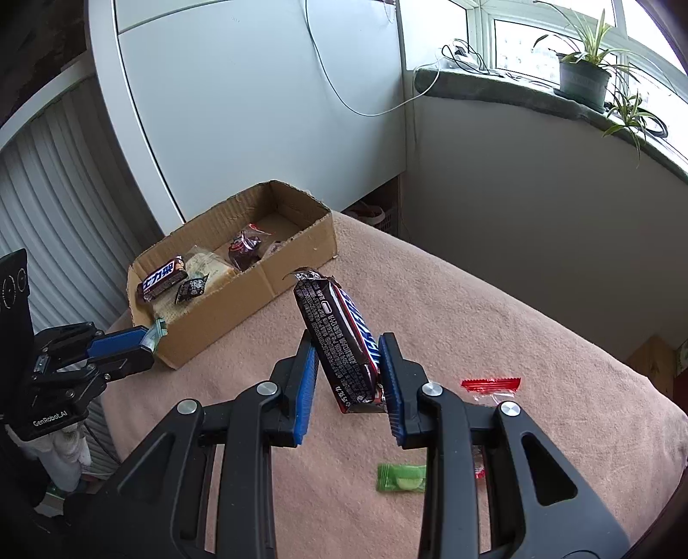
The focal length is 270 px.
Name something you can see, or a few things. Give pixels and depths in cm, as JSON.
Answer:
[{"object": "box", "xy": [241, 309], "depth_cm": 26.7}, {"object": "green candy", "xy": [402, 477], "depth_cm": 15.2}]

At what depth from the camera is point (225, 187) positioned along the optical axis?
1.309 feet

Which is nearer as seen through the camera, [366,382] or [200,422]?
[200,422]

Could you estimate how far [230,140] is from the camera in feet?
1.190

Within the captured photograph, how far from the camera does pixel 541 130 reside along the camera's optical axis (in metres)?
0.399

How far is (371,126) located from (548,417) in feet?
2.159

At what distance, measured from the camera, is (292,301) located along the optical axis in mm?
294

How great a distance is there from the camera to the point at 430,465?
5.4 cm

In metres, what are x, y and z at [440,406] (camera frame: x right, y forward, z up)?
(0.029, 0.069, -0.041)

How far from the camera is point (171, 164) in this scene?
30.9 cm

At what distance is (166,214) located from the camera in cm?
33.3

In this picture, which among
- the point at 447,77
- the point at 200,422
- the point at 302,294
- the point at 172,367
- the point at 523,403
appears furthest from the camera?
the point at 447,77

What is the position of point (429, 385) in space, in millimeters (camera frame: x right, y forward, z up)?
(28, 79, -38)

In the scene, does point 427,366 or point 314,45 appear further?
point 314,45

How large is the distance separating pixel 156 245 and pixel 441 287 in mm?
384

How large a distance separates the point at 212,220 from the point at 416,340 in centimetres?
32.6

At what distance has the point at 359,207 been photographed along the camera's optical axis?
81.4cm

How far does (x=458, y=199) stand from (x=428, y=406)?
0.728 m
